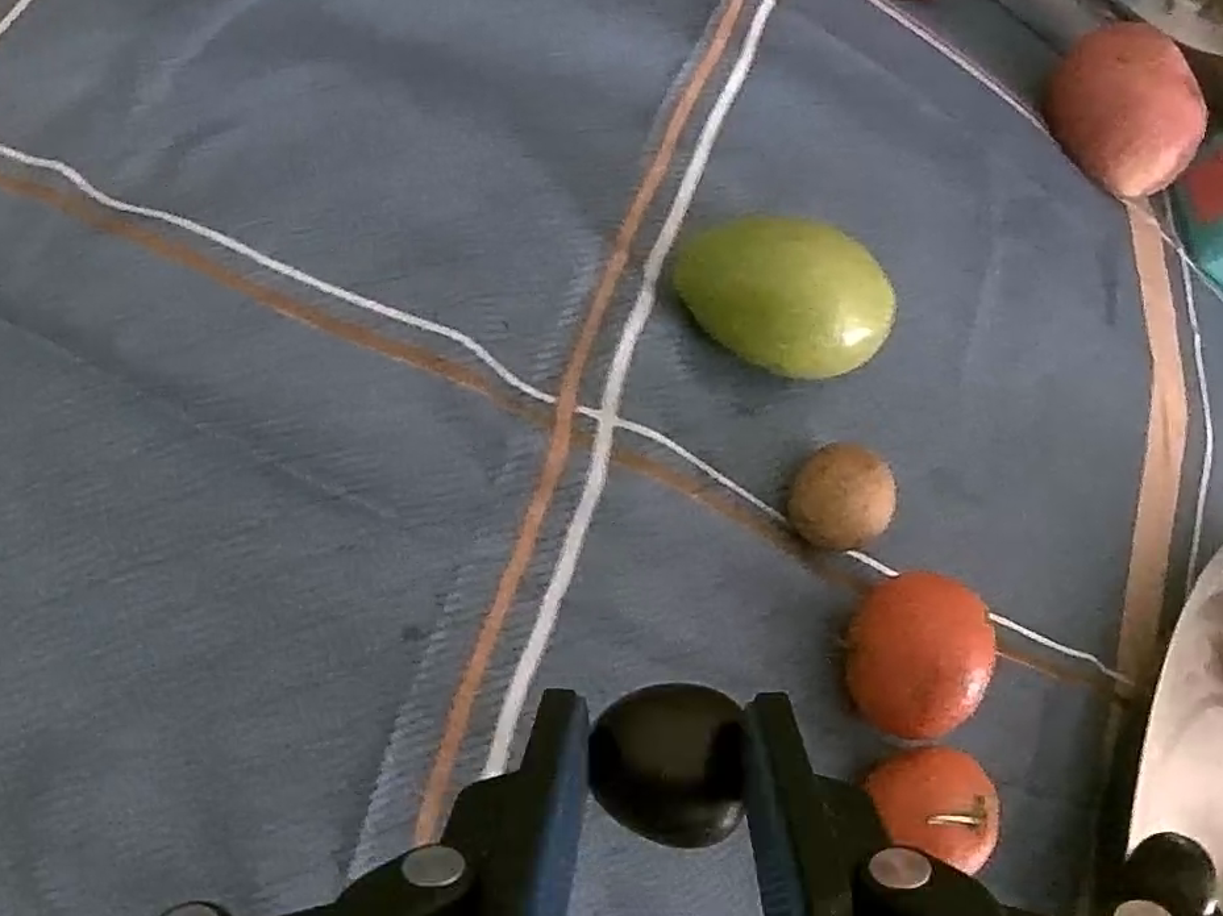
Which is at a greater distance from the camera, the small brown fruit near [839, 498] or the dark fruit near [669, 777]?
small brown fruit
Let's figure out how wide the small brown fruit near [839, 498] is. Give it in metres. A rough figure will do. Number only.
0.03
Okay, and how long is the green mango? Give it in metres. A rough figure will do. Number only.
0.05
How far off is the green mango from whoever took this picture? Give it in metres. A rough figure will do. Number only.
0.18
